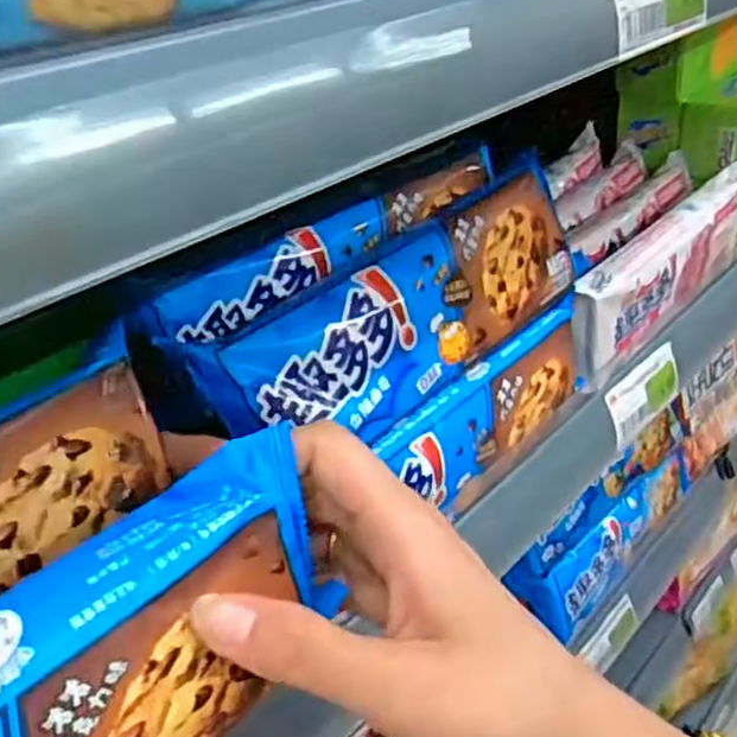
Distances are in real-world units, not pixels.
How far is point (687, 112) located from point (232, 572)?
0.49m

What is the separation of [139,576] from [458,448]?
19.0 cm

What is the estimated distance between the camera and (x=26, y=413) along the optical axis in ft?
0.87

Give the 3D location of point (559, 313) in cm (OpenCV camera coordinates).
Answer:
(10.4, -2.9, 41.4)

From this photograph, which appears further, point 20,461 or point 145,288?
point 145,288

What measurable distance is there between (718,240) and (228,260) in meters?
0.35

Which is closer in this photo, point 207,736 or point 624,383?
point 207,736

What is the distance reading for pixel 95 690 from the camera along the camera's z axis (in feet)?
0.66

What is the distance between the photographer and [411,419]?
355mm

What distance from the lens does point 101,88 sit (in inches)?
7.73

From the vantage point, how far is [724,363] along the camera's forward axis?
697mm

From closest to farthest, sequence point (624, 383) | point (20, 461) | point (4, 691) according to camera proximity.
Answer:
point (4, 691) < point (20, 461) < point (624, 383)

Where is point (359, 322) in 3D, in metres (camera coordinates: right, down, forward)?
(-0.002, -0.019, 0.333)

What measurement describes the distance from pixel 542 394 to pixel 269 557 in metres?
0.22

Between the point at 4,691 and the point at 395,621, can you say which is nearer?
the point at 4,691

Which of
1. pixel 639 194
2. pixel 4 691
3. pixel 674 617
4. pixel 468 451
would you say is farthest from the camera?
pixel 674 617

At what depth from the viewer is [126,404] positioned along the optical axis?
28.3 cm

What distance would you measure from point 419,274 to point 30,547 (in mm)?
182

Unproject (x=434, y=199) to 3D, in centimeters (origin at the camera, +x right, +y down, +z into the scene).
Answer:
(3.6, -8.8, 41.0)

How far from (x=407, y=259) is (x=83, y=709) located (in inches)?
8.56

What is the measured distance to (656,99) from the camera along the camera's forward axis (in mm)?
560

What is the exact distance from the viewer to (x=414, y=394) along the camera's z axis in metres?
0.35

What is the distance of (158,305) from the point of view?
0.34 metres
